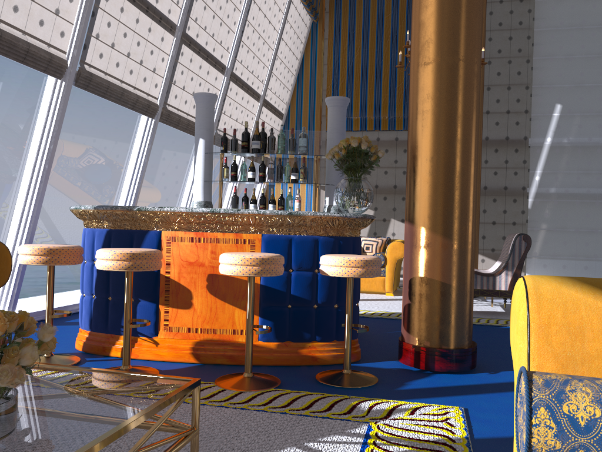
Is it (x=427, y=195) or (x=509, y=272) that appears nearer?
(x=427, y=195)

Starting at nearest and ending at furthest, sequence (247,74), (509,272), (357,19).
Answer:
(509,272), (247,74), (357,19)

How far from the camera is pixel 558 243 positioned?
9.09 metres

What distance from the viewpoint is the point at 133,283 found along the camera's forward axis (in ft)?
12.0

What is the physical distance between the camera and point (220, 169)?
15.8 feet

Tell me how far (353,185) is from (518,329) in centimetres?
241

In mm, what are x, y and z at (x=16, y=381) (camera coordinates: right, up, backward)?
(-776, -392, -1367)

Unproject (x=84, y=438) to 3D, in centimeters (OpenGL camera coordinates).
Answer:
(-125, -114, -286)

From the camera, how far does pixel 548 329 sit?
1.25 metres

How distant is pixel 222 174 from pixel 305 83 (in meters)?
5.97

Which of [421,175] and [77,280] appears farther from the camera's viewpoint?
[77,280]

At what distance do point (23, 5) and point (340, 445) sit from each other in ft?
12.6

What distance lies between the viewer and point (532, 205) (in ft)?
30.1

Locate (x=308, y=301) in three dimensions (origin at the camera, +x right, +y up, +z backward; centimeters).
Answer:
(-3, -49, -362)

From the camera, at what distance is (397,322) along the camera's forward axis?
549cm

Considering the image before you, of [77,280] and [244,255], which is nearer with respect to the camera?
[244,255]

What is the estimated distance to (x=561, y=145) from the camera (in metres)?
9.09

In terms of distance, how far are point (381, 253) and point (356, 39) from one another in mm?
4477

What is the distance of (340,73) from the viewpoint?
9963mm

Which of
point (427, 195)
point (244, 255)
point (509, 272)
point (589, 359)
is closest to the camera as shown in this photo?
point (589, 359)

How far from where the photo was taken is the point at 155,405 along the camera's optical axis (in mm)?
1613

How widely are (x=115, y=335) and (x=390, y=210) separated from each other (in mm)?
6924

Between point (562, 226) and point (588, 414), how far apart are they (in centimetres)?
891
